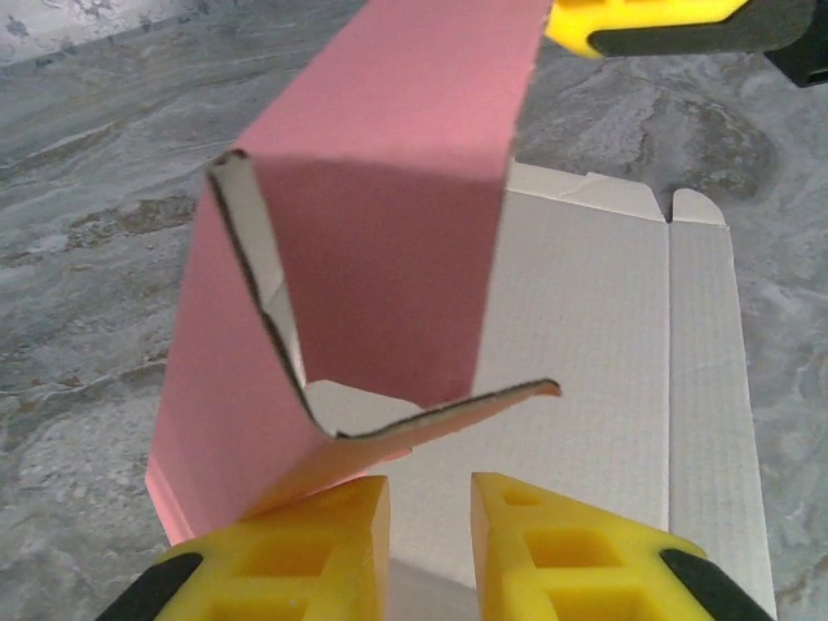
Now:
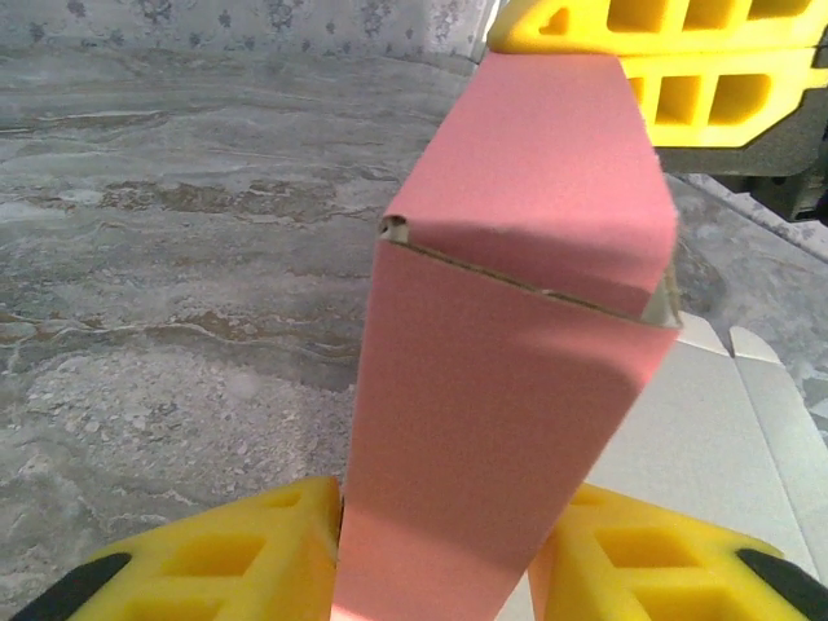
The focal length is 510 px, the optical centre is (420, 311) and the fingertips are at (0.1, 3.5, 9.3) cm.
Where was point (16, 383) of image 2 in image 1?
[7, 462]
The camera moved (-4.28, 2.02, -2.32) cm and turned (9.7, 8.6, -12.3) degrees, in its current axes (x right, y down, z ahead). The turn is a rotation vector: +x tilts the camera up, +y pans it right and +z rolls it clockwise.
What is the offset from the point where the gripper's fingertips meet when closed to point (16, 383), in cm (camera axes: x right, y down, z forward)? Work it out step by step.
Match in image 1: (7, 462)
Lens distortion: small
Without the rotation = (7, 462) rotated by (-9.7, -8.6, 12.3) degrees = (-210, 470)
Parallax in x = -210 - 16 = -226 px
Pixels from centre = -210 - 420 = -630 px
Depth = (focal length · move right - pixels from centre · move ahead) / parallax = (510 · (-4.28) - (-630) · (-2.32)) / (-226) = (-2182.8 - 1461.6) / (-226) = -3644.4 / (-226) = 16.1 cm
Right of the camera ≈ -13.0 cm
Down from the camera ≈ 2.3 cm
From the fingertips = (right, down, depth) - fingertips = (-13.0, 2.3, 16.1) - (0.1, 3.5, 9.3) = (-13.1, -1.2, 6.8) cm
If I closed now, would that point be between the fingertips? no
